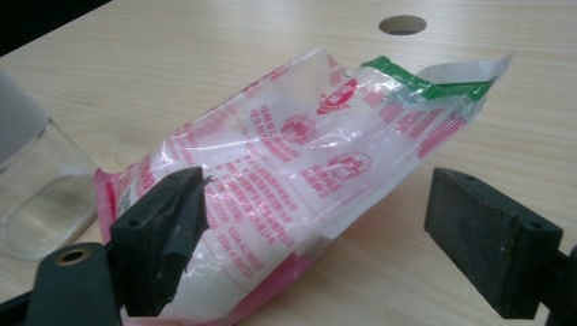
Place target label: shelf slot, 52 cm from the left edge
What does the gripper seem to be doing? Reaching to grasp a plastic package
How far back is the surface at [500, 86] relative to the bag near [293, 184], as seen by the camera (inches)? Around 4.0 inches.
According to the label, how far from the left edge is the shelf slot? The label puts the shelf slot 52 cm from the left edge.
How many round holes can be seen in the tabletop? There is one round hole in the tabletop.
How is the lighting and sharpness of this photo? Rather dim and slightly soft
